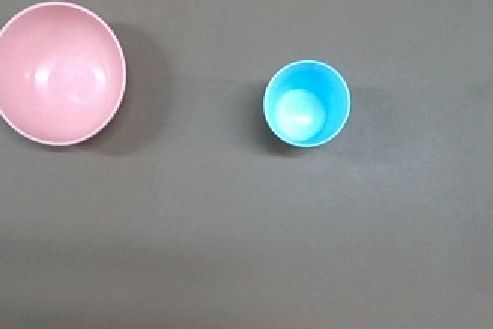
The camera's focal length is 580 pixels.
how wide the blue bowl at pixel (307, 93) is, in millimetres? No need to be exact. 80 mm.
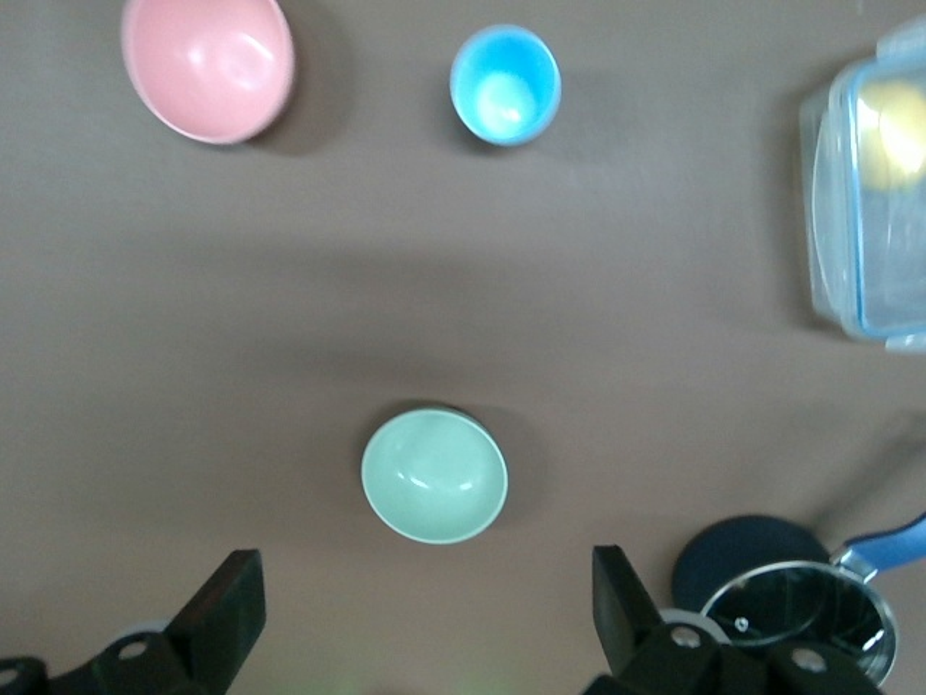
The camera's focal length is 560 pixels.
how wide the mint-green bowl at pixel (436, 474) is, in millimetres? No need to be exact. 138 mm.
